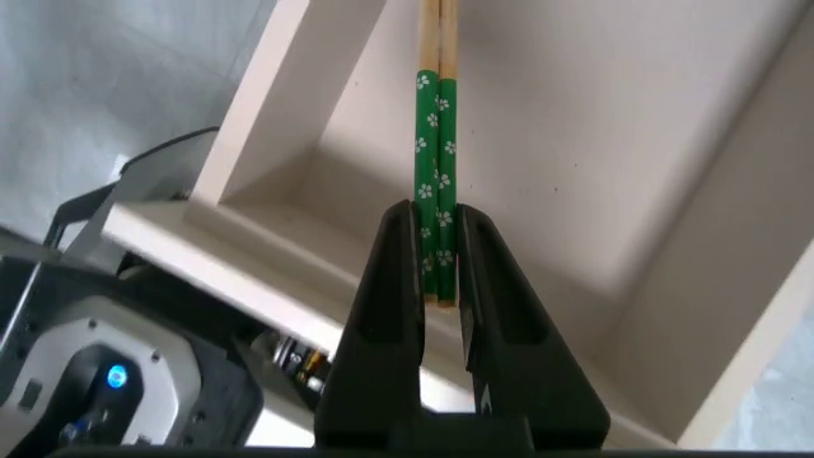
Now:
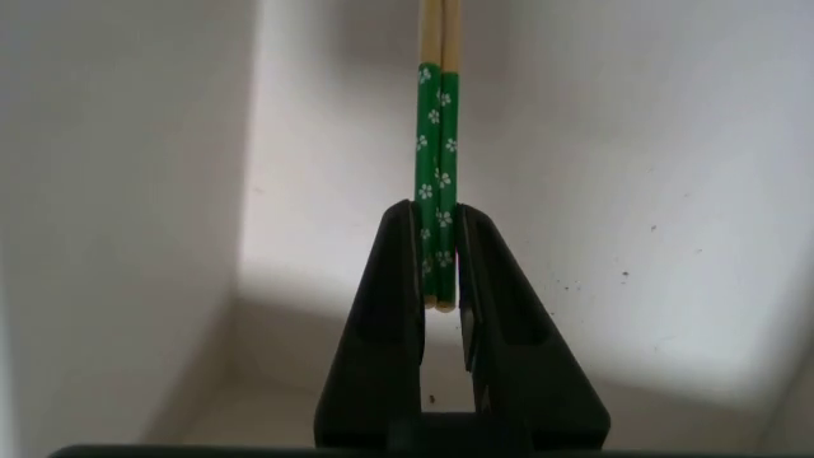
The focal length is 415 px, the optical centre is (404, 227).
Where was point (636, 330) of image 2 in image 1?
[553, 224]
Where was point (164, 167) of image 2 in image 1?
[344, 24]
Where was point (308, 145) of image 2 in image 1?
[395, 62]
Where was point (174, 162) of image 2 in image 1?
[345, 27]
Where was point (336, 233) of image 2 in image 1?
[393, 119]
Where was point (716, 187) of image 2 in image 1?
[610, 142]
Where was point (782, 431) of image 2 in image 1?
[624, 304]
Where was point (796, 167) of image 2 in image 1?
[650, 140]
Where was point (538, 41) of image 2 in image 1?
[534, 39]
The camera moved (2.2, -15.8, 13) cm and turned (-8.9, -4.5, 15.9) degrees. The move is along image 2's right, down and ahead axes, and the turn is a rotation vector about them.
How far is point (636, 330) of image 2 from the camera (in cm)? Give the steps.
In image 1: (553, 224)
Lens distortion: small
With the camera's turn undone = (553, 224) rotated by (8.9, 4.5, -15.9) degrees = (578, 111)
Shift in y = 111 - 330 = -219 px
Pixels from centre = 111 - 227 = -116 px
Depth = (focal length * move down - pixels from centre * move ahead) / shift = (415 * (-15.8) - (-116) * 13) / (-219) = (-6557 - (-1508)) / (-219) = -5049 / (-219) = 23.1 cm
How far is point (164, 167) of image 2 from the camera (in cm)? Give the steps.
In image 1: (344, 24)
Lens distortion: small
With the camera's turn undone = (344, 24) rotated by (8.9, 4.5, -15.9) degrees = (306, -36)
Shift in y = -36 - 167 = -203 px
Pixels from centre = -36 - 227 = -263 px
Depth = (focal length * move down - pixels from centre * move ahead) / shift = (415 * (-15.8) - (-263) * 13) / (-203) = (-6557 - (-3419)) / (-203) = -3138 / (-203) = 15.5 cm
